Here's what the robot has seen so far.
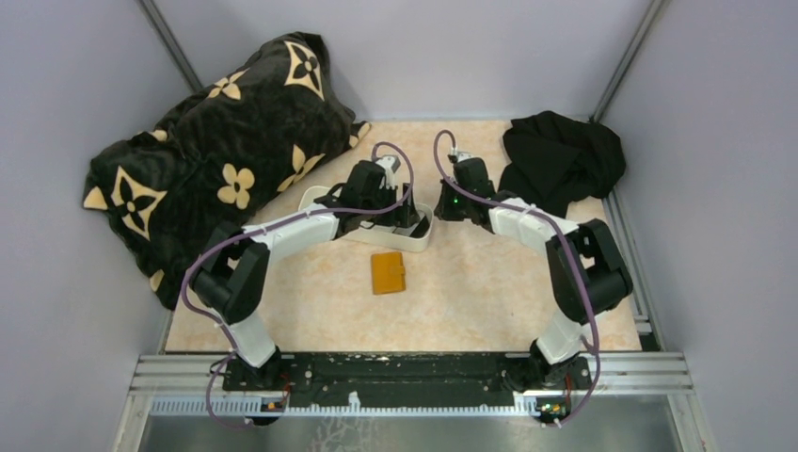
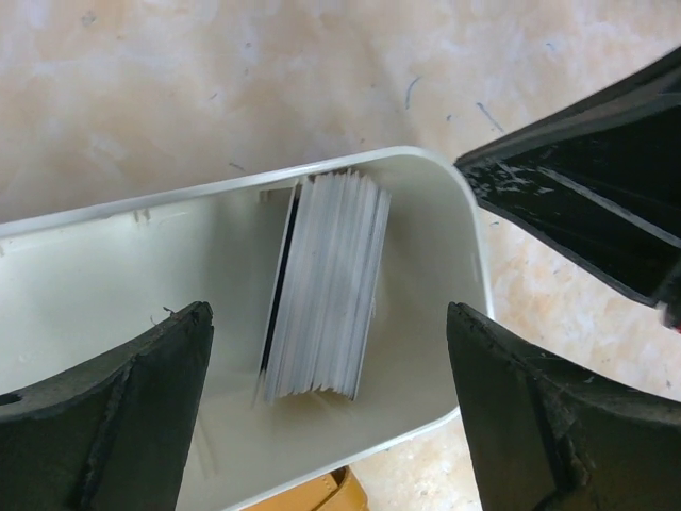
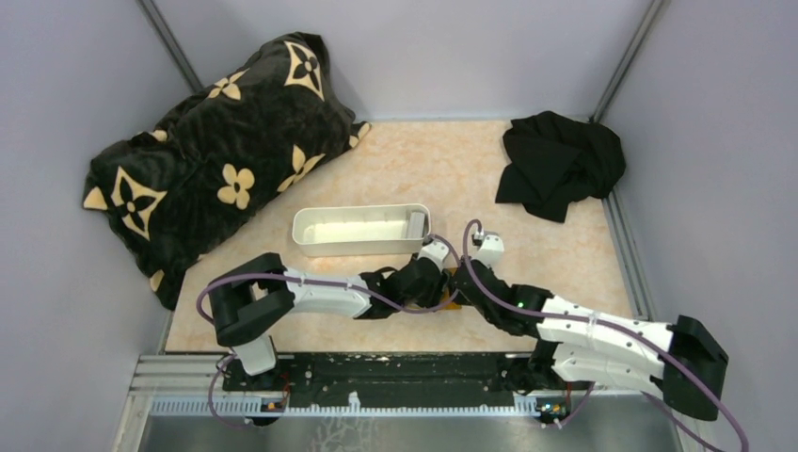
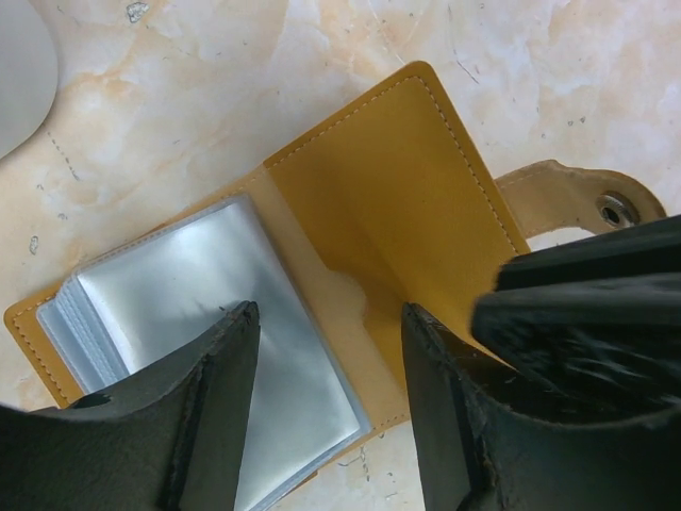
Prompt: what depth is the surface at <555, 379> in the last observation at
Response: 3.2in

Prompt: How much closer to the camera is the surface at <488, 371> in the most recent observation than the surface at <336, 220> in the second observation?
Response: 3.1in

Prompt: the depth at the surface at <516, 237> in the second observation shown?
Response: 11.2in

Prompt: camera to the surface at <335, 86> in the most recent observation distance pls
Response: 6.5in

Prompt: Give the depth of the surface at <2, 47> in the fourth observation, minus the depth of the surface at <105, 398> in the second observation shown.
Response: 2.3in

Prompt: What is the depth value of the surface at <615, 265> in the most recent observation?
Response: 3.1in

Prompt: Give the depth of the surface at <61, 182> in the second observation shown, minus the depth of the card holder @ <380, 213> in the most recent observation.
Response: 1.6in

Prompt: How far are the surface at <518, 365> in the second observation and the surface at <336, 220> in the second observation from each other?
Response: 3.6in

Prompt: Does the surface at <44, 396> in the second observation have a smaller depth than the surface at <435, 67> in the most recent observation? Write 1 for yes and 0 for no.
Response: 1

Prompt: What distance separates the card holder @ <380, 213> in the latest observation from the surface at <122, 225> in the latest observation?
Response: 3.4in

